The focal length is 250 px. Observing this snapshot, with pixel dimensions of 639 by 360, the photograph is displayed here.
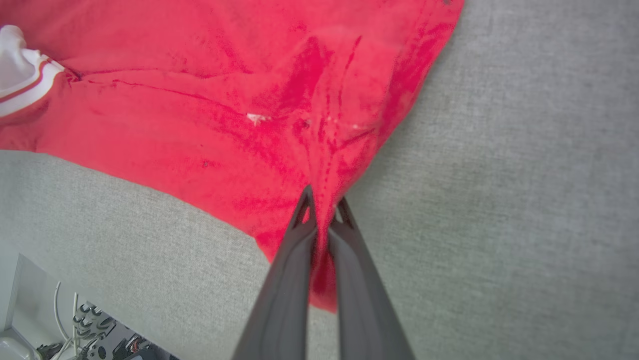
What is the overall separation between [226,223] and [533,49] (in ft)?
0.617

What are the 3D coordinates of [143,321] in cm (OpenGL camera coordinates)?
(-13.5, -11.0, -18.1)

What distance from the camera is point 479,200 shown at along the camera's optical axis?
114mm

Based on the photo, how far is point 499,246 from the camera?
0.111 metres

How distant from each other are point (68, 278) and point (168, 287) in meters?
0.127

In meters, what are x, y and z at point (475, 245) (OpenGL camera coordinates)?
(0.074, -0.032, -0.114)

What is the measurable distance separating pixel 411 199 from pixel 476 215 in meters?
0.030

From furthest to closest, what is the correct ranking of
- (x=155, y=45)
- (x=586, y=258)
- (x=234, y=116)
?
(x=155, y=45) → (x=234, y=116) → (x=586, y=258)

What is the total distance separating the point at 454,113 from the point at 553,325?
0.353 feet

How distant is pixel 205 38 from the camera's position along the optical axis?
0.158 meters

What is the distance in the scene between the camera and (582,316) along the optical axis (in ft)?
0.330

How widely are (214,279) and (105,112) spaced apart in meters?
0.151

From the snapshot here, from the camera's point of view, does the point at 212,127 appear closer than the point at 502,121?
No

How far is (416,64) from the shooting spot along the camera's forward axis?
4.69 inches

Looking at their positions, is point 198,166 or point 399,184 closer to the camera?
point 399,184

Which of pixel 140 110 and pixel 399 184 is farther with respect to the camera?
pixel 140 110

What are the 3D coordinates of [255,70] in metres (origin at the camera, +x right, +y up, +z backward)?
(-0.038, 0.064, -0.144)

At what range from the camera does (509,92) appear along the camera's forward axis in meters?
0.112

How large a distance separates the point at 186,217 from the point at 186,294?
5.4 cm

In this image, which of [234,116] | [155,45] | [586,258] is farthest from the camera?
[155,45]

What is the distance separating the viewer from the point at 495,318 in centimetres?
11.1

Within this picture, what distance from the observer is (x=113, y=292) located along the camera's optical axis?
190mm

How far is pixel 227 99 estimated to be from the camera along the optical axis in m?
0.146
